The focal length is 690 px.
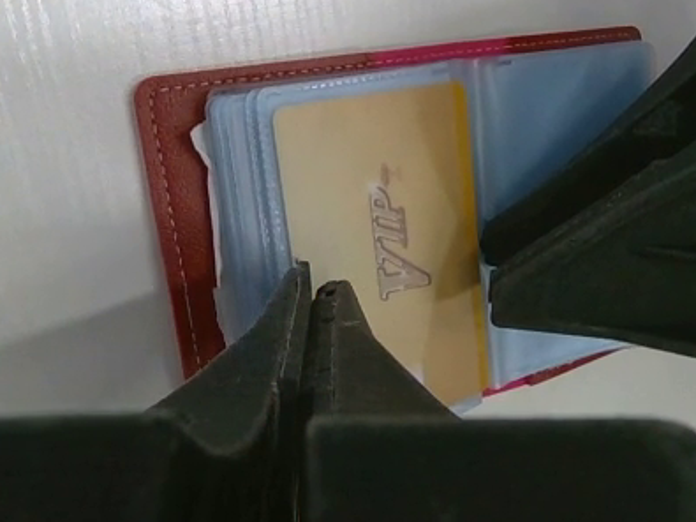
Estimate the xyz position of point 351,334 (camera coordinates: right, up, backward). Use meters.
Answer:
(0.001, -0.011, -0.109)

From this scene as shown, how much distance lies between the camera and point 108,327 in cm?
15.1

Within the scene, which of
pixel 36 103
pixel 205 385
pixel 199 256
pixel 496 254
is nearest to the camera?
pixel 205 385

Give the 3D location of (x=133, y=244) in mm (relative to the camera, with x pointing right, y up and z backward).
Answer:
(-47, 4, -150)

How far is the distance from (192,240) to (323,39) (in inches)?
2.24

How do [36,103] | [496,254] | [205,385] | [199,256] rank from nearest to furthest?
[205,385], [36,103], [199,256], [496,254]

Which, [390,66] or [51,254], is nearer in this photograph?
[51,254]

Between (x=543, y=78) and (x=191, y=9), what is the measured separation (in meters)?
0.095

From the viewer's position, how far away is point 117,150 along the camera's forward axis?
0.144 metres

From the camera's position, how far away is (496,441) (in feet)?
0.109

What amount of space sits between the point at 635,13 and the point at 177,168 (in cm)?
15.7

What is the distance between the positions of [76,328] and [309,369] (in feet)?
0.240

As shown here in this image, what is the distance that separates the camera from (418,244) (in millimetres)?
172

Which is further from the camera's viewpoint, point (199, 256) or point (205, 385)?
point (199, 256)

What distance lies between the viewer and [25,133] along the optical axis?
13.5 cm

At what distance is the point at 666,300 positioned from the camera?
155 mm

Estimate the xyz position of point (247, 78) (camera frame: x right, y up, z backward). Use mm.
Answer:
(-23, 42, -155)

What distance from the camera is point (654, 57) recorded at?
0.206 m

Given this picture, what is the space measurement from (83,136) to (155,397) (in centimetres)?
6.0

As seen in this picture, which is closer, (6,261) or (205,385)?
(205,385)

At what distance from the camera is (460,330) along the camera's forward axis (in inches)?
7.25

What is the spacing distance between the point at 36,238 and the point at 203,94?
46mm

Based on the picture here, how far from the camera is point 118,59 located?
0.141 meters
